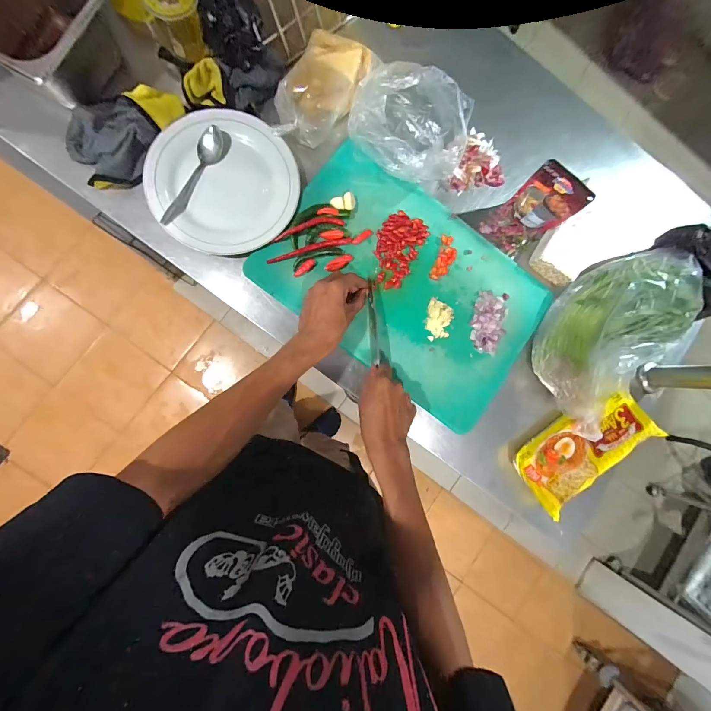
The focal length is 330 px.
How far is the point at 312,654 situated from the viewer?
22.4 cm

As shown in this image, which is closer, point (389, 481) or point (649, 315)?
point (389, 481)

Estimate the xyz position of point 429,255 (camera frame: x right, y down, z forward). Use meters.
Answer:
(0.123, -0.167, 0.548)

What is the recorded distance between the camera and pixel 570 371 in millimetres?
499

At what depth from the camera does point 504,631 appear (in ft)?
4.700

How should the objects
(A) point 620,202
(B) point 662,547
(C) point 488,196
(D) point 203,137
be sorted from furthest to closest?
(B) point 662,547, (A) point 620,202, (C) point 488,196, (D) point 203,137

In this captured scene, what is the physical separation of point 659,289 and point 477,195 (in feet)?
1.024

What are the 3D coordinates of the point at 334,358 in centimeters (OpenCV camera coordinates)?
(-3.4, 0.5, 54.5)

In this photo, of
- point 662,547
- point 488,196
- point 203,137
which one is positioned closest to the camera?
point 203,137

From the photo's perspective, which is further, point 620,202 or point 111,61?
point 620,202

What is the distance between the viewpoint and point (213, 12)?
0.453 metres

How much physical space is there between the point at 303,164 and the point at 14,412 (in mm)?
1501

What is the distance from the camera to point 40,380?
4.230 ft

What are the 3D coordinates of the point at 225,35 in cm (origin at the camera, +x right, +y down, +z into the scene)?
(-18.0, -44.3, 45.6)

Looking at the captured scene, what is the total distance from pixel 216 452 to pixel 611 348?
0.582 metres

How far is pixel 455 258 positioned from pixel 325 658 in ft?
1.725

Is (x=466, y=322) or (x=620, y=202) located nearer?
(x=466, y=322)

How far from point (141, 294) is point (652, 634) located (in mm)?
2310

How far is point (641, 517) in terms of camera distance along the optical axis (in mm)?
1499

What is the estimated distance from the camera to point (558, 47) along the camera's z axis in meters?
1.649

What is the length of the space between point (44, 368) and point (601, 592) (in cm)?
241.4

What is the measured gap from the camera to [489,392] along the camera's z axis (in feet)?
1.778

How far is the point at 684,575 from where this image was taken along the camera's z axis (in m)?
1.233
